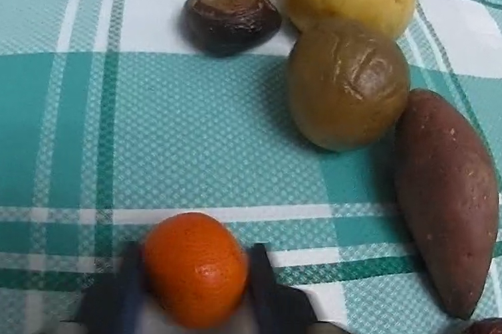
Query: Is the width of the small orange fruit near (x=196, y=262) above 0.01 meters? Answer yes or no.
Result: Yes.
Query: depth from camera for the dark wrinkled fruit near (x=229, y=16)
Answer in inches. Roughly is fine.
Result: It's roughly 6 inches from the lens.
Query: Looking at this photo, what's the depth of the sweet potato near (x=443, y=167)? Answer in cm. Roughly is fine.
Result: Approximately 12 centimeters.
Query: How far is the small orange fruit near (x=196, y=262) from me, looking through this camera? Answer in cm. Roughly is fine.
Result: About 10 centimeters.
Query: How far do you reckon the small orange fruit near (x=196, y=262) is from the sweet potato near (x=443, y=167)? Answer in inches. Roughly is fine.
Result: Roughly 3 inches.
